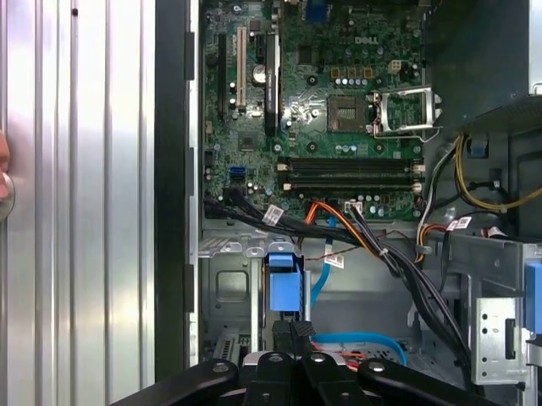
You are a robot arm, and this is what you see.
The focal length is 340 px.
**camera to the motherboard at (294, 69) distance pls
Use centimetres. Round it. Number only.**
38

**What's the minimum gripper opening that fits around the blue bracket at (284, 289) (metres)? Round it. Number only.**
0.02

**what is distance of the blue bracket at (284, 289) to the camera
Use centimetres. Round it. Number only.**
23

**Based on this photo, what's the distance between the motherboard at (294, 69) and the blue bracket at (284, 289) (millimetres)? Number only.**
256

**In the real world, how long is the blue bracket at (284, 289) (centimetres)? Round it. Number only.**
4

